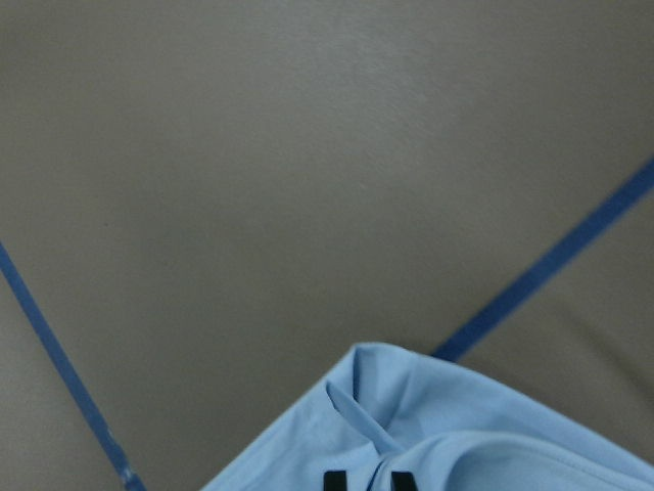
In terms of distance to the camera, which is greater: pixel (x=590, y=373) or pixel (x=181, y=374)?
Pixel (x=181, y=374).

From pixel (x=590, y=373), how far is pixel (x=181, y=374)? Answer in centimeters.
About 21 cm.

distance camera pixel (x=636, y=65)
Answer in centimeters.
About 22 cm.

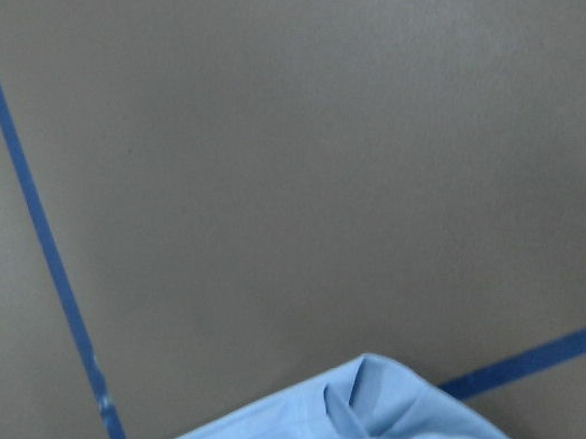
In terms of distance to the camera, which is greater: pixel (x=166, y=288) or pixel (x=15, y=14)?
Pixel (x=15, y=14).

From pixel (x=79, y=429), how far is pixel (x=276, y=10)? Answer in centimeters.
About 26 cm.

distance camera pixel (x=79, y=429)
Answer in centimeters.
About 29 cm.

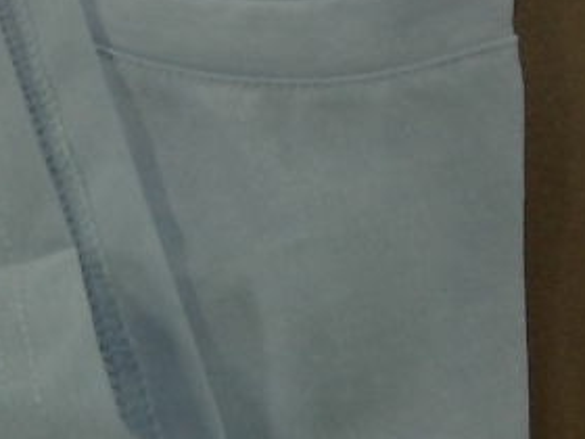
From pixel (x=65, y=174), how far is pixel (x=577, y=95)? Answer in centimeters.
About 10 cm.

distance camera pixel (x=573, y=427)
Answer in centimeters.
About 19 cm.

